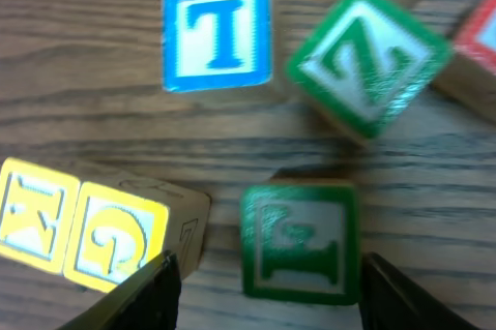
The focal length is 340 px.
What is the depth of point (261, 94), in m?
0.10
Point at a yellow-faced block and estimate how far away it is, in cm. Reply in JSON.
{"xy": [36, 189], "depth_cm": 10.1}
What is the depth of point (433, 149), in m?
0.11
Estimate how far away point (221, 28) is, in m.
0.09
